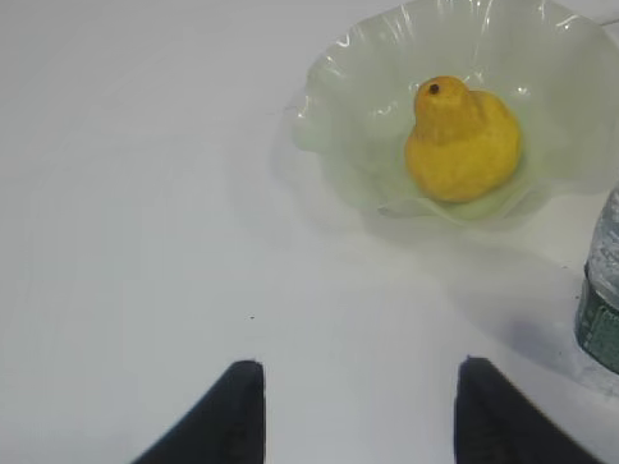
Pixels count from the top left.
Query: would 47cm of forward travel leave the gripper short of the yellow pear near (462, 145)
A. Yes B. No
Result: B
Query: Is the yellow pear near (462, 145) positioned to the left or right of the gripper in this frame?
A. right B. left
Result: A
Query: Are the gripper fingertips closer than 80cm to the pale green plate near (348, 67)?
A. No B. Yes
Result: B
